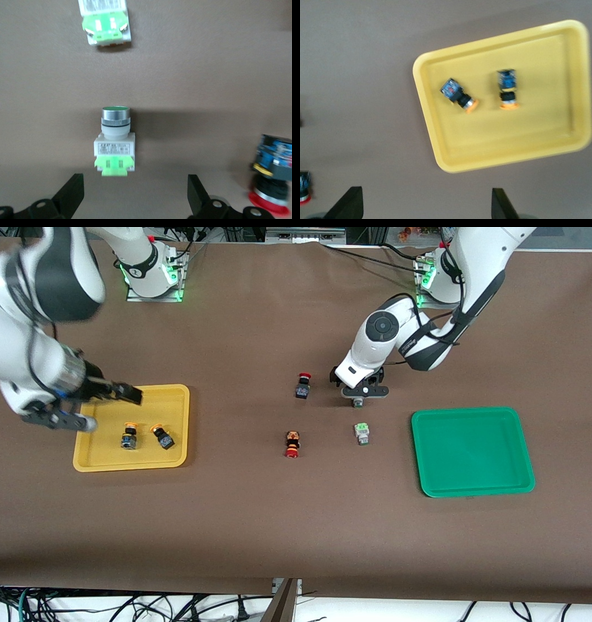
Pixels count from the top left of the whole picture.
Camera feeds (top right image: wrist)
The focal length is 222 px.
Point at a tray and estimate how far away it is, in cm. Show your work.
Position in the image: (431, 124)
Edge pixels: (424, 118), (590, 81)
Span in the image = sqrt((590 - 424)^2 + (118 - 81)^2) = 170 px
Real span ≈ 33.5 cm
Depth = focal length * real span / span in the image = 222 * 33.5 / 170 = 43.7 cm
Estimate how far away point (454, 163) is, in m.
0.50
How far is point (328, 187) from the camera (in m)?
0.56
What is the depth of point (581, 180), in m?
0.51
